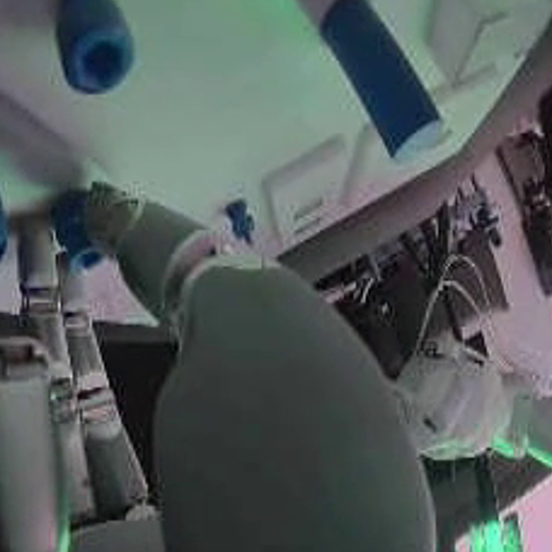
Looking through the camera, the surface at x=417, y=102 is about 82 millimeters away.
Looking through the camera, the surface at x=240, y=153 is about 154 millimeters away.
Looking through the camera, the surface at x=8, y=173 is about 81 millimeters away.
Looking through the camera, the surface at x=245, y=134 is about 142 millimeters away.
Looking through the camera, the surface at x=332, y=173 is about 219 millimeters away.
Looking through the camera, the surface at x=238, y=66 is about 104 millimeters away.
